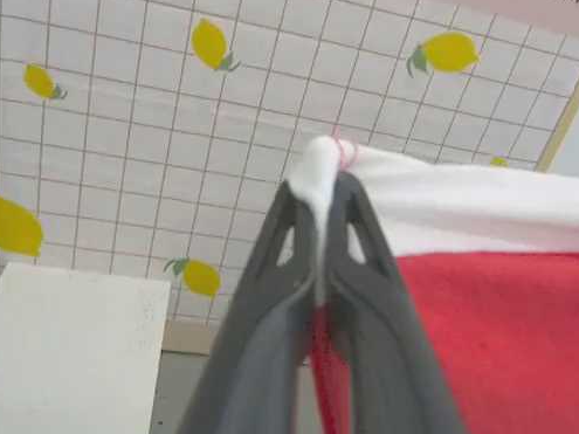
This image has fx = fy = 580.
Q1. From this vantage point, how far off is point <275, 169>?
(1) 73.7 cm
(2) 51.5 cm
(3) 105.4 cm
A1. (1) 73.7 cm

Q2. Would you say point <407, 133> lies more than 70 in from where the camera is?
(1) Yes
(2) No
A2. (2) No

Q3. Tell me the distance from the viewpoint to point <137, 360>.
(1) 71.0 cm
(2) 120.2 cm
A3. (1) 71.0 cm

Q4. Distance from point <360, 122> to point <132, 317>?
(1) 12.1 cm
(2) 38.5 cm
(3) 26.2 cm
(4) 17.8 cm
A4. (2) 38.5 cm

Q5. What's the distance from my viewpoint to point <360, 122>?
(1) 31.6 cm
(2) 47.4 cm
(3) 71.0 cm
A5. (3) 71.0 cm

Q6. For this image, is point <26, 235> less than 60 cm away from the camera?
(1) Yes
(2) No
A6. (2) No

